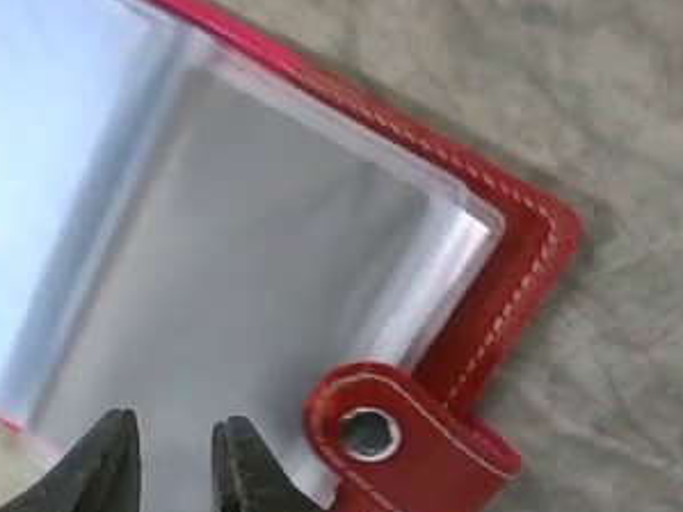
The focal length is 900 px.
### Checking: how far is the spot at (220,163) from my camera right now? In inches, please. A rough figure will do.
It's 7 in away.

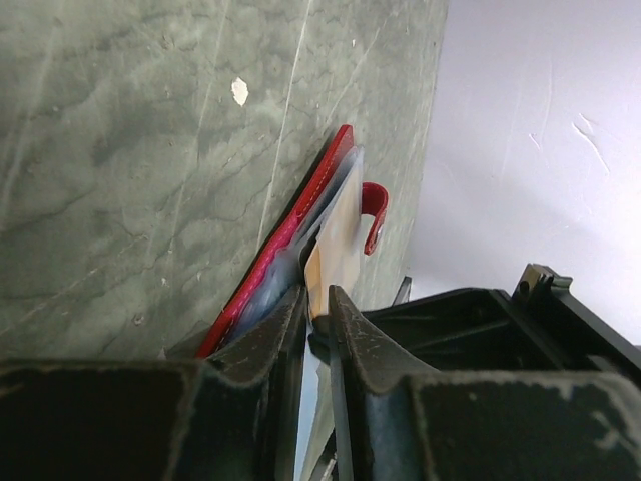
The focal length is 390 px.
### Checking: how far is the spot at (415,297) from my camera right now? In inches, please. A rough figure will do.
It's 26 in away.

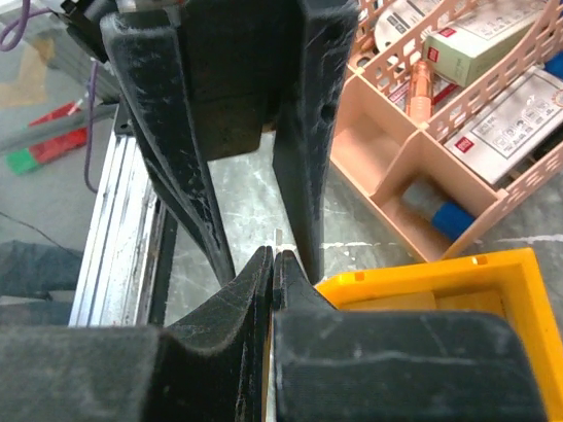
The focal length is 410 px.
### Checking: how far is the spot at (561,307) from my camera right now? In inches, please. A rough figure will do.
It's 13 in away.

